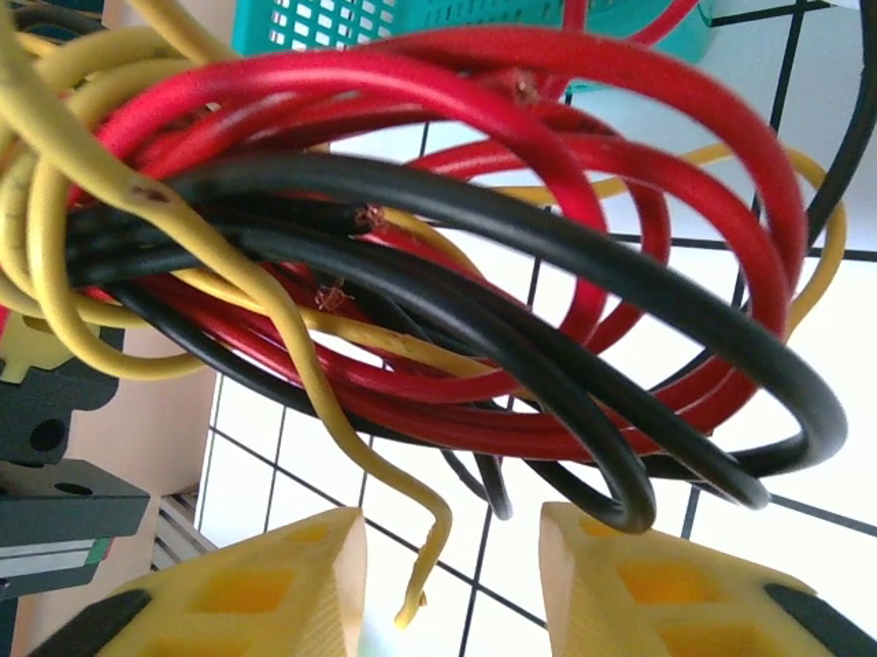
Along the approach direction, how far must the gripper still advance to reach the teal basket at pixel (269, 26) in inches? Tell me briefly.
11.2 in forward.
need to line the fingers up with the teal basket, which way, left or right? Tell me briefly.
Left for the teal basket.
Gripper-frame vertical error to the teal basket in inches? Tell me briefly.
Roughly 3.7 in up.
